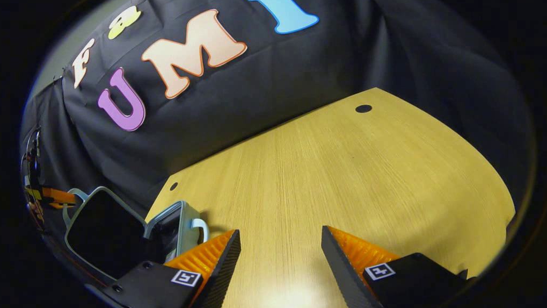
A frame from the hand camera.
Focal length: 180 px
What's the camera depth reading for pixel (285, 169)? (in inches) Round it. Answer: That's 18 inches.
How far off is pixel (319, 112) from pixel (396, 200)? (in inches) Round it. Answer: ~19 inches
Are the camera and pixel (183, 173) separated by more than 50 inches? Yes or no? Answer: No.
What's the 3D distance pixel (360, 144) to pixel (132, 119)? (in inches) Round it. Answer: 34 inches
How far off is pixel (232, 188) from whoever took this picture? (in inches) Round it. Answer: Depth: 19 inches.
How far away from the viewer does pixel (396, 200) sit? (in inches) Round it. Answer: 9 inches from the camera.
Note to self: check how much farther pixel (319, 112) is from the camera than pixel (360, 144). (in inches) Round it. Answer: 9 inches behind.
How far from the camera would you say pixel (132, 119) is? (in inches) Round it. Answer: I'd say 21 inches.
